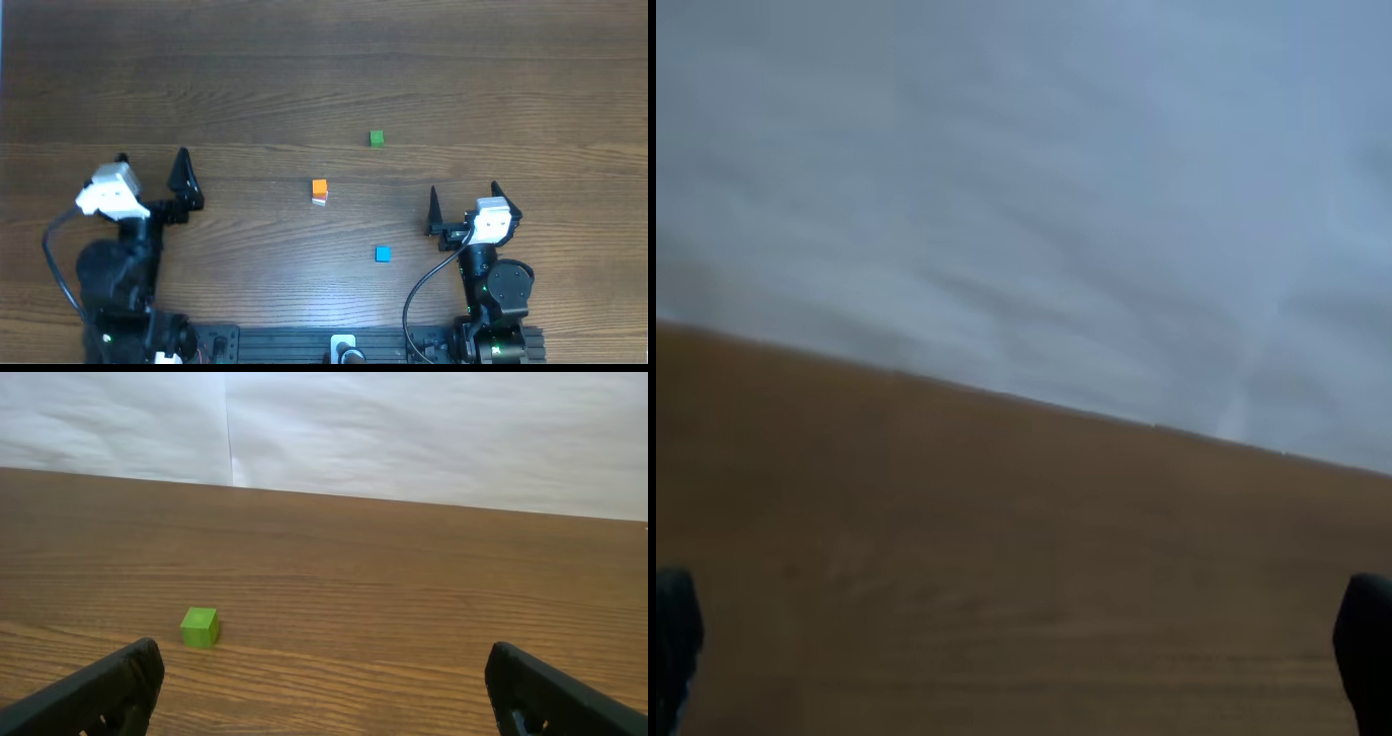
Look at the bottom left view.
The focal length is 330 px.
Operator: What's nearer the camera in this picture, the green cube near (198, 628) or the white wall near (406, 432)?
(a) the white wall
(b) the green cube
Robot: (b) the green cube
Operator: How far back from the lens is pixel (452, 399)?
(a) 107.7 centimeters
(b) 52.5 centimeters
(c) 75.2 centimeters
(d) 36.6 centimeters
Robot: (b) 52.5 centimeters
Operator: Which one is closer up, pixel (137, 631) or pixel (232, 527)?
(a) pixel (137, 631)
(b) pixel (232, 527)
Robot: (a) pixel (137, 631)
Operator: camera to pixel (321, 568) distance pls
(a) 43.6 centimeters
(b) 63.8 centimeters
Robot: (a) 43.6 centimeters
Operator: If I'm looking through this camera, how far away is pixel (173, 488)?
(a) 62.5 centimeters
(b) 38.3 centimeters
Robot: (a) 62.5 centimeters
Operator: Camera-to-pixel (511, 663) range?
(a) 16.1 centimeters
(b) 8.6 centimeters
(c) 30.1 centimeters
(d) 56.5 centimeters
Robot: (b) 8.6 centimeters
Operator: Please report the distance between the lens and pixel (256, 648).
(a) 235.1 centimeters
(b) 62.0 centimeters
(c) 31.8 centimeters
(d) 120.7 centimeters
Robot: (c) 31.8 centimeters
